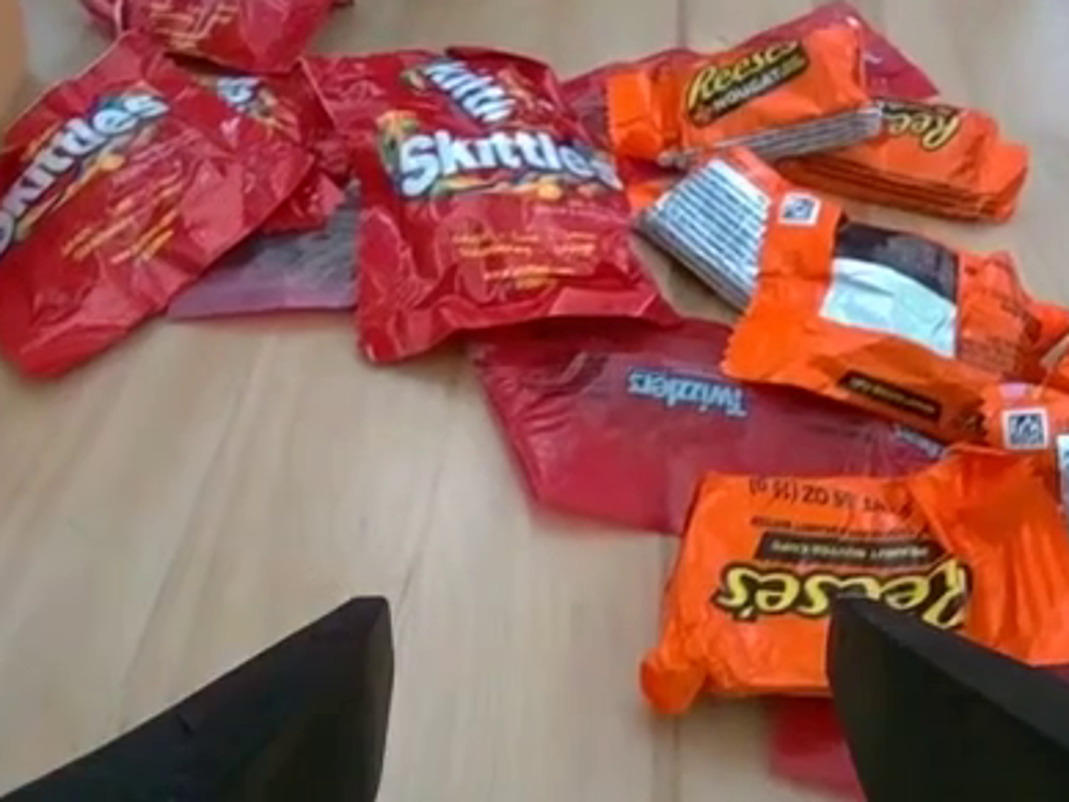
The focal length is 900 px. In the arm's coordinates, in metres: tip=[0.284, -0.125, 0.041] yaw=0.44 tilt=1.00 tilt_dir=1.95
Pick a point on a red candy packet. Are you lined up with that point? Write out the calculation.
Red candy packet: pixel (626, 417)
Where the gripper would land, going straight down: (567, 786)
Offset right in the image ~ 0.013 m
Offset up in the image ~ 0.075 m
Image right, in the arm's axes = (cos(yaw), sin(yaw)) = (cos(0.44), sin(0.44)) = (0.905, 0.426)
Image up, in the arm's axes = (-sin(yaw), cos(yaw)) = (-0.426, 0.905)
Move = offset right * image right + offset up * image up = 0.013 * (0.905, 0.426) + 0.075 * (-0.426, 0.905) = (-0.020, 0.073) m
Goal = tip + move = (0.284, -0.125) + (-0.020, 0.073) = (0.264, -0.052) m
Distance to move = sqrt((-0.020)**2 + 0.073**2) = 0.076 m
Lined up (within 0.02 m)? 0.076 >= 0.02, so no
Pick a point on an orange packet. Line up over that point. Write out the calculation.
Orange packet: pixel (946, 541)
Where the gripper would land, going straight down: (567, 786)
Offset right in the image ~ 0.066 m
Offset up in the image ~ 0.037 m
Image right, in the arm's axes = (cos(yaw), sin(yaw)) = (cos(0.44), sin(0.44)) = (0.905, 0.426)
Image up, in the arm's axes = (-sin(yaw), cos(yaw)) = (-0.426, 0.905)
Move = offset right * image right + offset up * image up = 0.066 * (0.905, 0.426) + 0.037 * (-0.426, 0.905) = (0.044, 0.062) m
Goal = tip + move = (0.284, -0.125) + (0.044, 0.062) = (0.328, -0.063) m
Distance to move = sqrt(0.044**2 + 0.062**2) = 0.076 m
Lined up before the move (within 0.02 m)? 0.076 >= 0.02, so no
